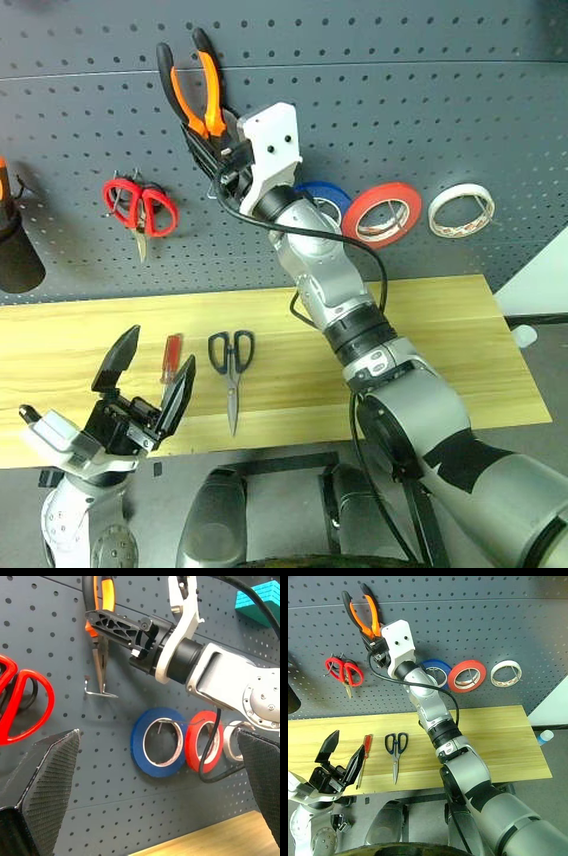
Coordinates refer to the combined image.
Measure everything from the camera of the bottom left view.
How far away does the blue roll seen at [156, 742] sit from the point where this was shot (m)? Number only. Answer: 0.392
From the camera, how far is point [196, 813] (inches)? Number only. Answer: 19.5
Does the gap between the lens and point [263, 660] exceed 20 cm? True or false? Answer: true
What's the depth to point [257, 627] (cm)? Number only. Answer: 54.6
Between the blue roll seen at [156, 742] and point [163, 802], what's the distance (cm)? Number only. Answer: 12.8
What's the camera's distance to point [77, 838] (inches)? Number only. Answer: 13.8
